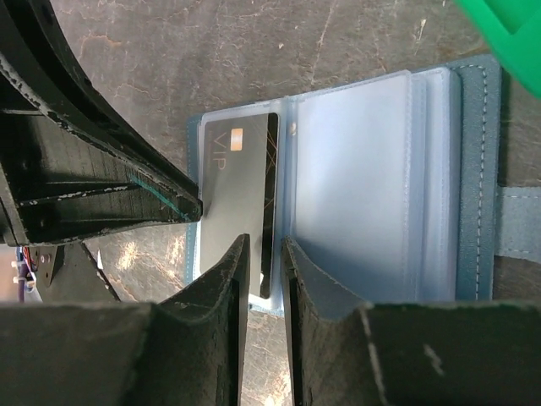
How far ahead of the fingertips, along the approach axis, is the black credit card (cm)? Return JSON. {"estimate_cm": 4.3}
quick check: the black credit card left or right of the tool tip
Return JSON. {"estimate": "left"}
